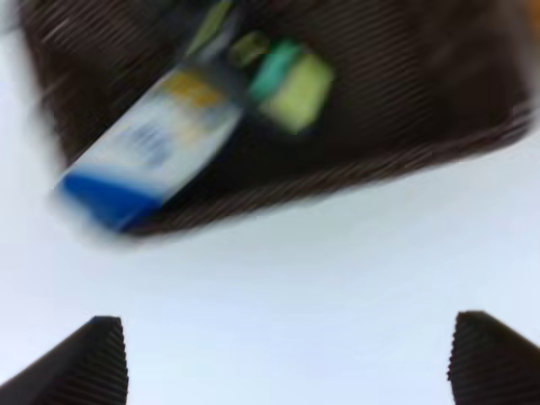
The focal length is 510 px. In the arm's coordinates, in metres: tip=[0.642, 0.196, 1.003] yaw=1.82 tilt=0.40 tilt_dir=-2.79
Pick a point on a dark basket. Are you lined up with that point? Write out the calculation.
Dark basket: at (432, 90)
Going straight down, the gripper lands at: (294, 240)
Gap right in the picture ≈ 0.107 m
Gap up in the picture ≈ 0.116 m
Picture right, in the arm's axes = (cos(yaw), sin(yaw)) = (cos(1.82), sin(1.82)) = (-0.247, 0.969)
Picture up, in the arm's axes = (-sin(yaw), cos(yaw)) = (-0.969, -0.247)
Move = gap right × picture right + gap up × picture up = 0.107 × (-0.247, 0.969) + 0.116 × (-0.969, -0.247) = (-0.139, 0.075) m
Goal = tip + move = (0.642, 0.196) + (-0.139, 0.075) = (0.503, 0.271) m
Distance to move = √((-0.139)² + 0.075²) = 0.158 m
Lined up (within 0.02 m)? 0.158 ≥ 0.02, so no
